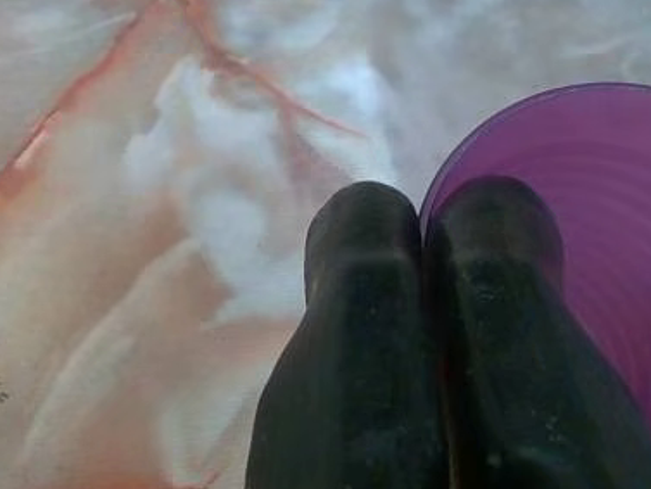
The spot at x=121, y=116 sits 0.203 m from the camera.
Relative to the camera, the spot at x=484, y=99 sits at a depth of 0.207 m.
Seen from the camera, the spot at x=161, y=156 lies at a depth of 0.198 m.
